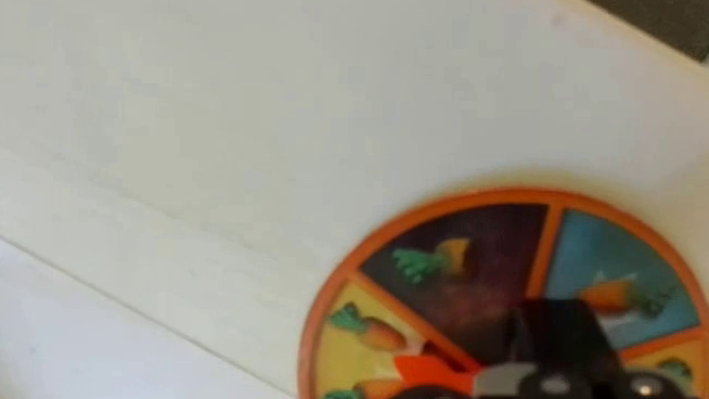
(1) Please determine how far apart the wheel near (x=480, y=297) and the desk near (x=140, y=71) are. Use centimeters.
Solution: Just about 8.3 centimeters.
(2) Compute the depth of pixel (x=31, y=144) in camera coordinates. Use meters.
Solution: 0.167 meters from the camera.
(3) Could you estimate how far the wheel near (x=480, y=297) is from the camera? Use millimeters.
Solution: Its depth is about 170 millimeters.
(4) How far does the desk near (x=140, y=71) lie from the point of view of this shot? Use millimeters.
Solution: 161 millimeters from the camera.
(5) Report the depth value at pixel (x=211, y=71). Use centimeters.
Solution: Close to 16.0 centimeters.
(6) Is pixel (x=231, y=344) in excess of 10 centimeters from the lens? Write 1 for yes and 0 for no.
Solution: 1
